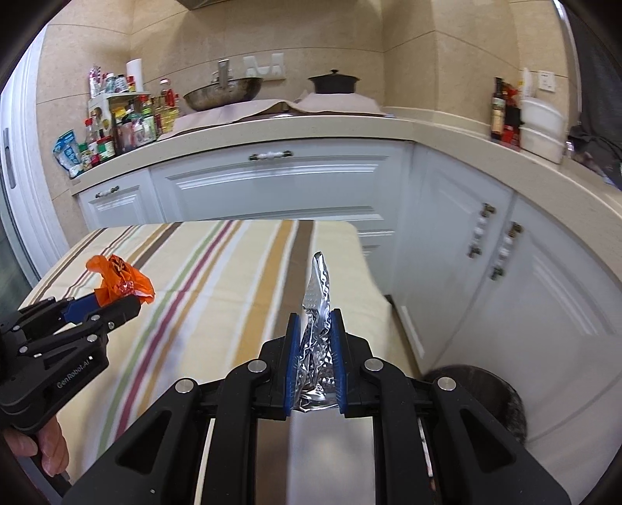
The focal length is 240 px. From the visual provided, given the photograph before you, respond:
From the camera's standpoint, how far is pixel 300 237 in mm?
385

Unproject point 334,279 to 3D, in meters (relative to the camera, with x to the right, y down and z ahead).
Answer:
(0.025, 0.022, 0.298)

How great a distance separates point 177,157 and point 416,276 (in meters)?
0.82

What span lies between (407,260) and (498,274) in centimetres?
43.6

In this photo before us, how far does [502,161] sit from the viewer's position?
0.28 m

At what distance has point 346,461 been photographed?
128 millimetres

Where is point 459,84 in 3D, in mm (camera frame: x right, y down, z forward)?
(495, -600, 528)

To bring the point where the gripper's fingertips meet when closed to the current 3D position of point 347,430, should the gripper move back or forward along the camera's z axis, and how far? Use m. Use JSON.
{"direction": "forward", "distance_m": 0.020}

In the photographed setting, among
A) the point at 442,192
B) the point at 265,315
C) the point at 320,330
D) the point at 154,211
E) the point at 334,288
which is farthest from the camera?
the point at 154,211

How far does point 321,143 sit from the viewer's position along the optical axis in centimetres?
59.3

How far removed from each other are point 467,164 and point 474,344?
0.39 m

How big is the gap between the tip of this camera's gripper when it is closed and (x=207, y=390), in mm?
72

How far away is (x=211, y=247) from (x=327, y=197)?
421 millimetres

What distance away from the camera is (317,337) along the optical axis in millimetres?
111

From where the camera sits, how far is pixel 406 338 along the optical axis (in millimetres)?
896

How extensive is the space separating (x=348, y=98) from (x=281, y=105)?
0.25 metres

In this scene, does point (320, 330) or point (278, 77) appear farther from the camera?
point (278, 77)

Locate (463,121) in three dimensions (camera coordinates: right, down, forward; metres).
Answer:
(0.515, -0.481, 0.596)

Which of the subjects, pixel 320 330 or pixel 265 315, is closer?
pixel 320 330

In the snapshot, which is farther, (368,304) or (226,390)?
(368,304)

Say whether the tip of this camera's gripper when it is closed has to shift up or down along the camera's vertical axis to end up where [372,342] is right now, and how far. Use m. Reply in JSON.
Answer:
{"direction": "down", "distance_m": 0.043}

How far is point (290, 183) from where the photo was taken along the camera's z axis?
65.6 centimetres

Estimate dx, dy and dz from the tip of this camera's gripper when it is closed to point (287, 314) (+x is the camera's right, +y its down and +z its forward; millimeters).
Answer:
(-30, 21, 123)

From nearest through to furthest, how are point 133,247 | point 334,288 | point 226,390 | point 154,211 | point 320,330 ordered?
point 226,390
point 320,330
point 334,288
point 133,247
point 154,211

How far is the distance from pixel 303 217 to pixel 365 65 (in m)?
0.89

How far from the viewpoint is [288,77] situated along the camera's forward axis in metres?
0.88

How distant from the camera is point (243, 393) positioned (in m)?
0.06
